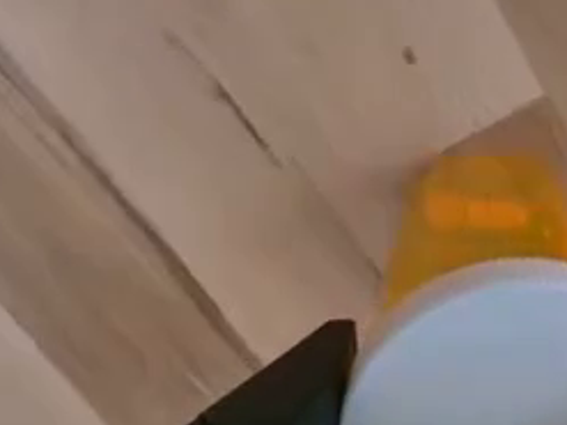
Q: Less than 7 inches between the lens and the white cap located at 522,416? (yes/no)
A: yes
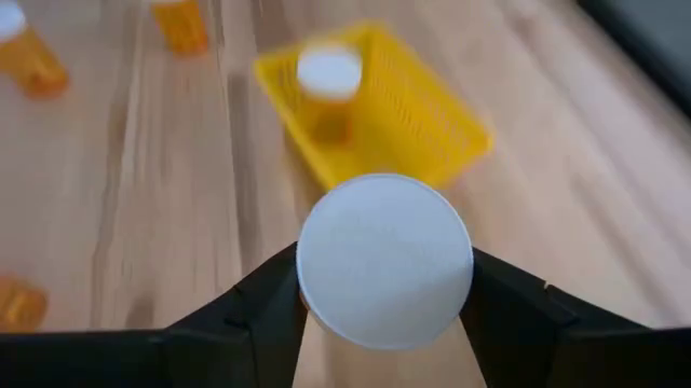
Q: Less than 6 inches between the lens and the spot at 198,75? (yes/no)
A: no
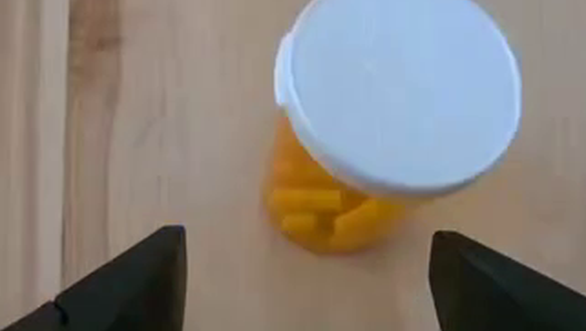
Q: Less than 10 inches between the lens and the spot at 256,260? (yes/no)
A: yes
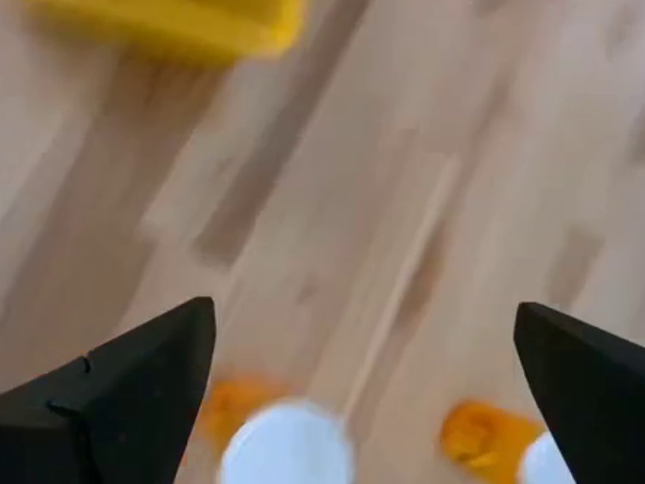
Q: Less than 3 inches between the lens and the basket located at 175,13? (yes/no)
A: no
